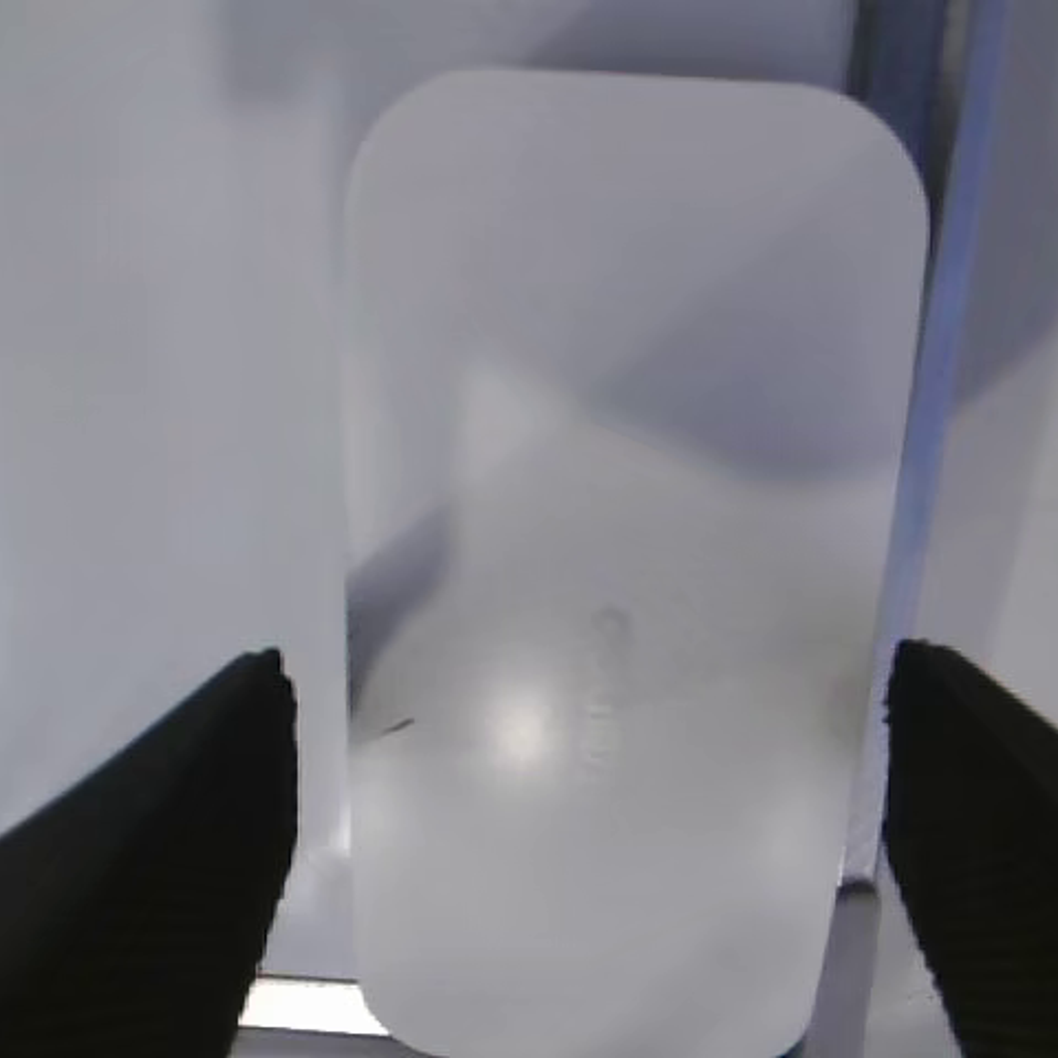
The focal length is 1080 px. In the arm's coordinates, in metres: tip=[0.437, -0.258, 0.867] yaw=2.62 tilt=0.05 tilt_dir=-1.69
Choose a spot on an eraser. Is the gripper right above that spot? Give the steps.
Eraser: at (624, 552)
Where the gripper would land: (585, 677)
Gap right in the picture ≈ 0.004 m
Gap up in the picture ≈ 0.015 m
Picture right, in the arm's axes = (cos(yaw), sin(yaw)) = (cos(2.62), sin(2.62)) = (-0.867, 0.498)
Picture up, in the arm's axes = (-sin(yaw), cos(yaw)) = (-0.498, -0.867)
Move = gap right × picture right + gap up × picture up = 0.004 × (-0.867, 0.498) + 0.015 × (-0.498, -0.867) = (-0.011, -0.011) m
Goal = tip + move = (0.437, -0.258) + (-0.011, -0.011) = (0.426, -0.269) m
Length of the move = √((-0.011)² + (-0.011)²) = 0.016 m
Lined up (within 0.02 m)? 0.016 < 0.02, so yes
